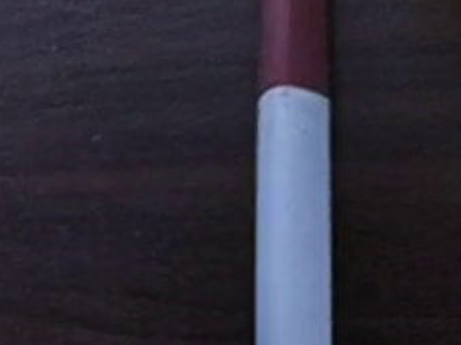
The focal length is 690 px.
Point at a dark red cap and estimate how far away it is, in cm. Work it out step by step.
Location: (297, 21)
Edge pixels: (262, 16), (327, 16)
Size in the image = 327 - 262 = 65 px
True size ≈ 1.2 cm
Distance from the camera = focal length * true size / size in the image = 690 * 1.2 / 65 = 12.7 cm
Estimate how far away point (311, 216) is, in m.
0.117
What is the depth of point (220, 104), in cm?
13.0
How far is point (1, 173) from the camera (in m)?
0.138
